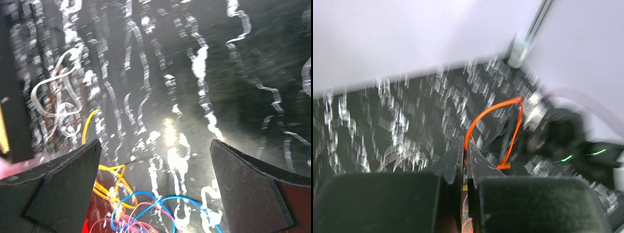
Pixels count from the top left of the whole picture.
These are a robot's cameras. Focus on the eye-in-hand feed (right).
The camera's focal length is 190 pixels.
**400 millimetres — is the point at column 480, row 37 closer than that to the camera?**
No.

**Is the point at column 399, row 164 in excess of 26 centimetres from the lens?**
Yes.

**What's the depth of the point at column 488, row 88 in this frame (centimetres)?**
74.9 centimetres.

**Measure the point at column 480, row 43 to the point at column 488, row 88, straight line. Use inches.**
7.0 inches.

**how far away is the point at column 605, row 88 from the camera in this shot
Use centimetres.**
63.4 centimetres.

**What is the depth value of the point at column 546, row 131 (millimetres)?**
392 millimetres.

